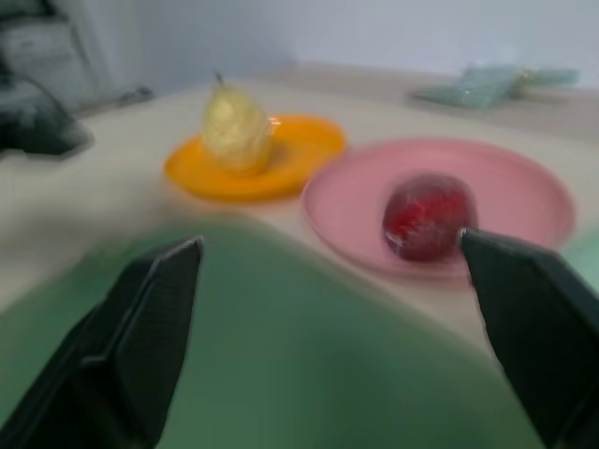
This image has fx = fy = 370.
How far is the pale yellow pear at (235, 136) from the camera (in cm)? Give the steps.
Actual size ≈ 7.2 cm
Endpoints: (225, 167), (250, 97)
Size in pixels = √((250 - 225)² + (167 - 97)²) = 74 px
Distance = focal length · actual size / size in pixels = 370 · 7.2 / 74 = 36.0 cm
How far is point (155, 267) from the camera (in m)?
0.071
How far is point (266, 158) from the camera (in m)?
0.373
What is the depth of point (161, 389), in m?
0.069
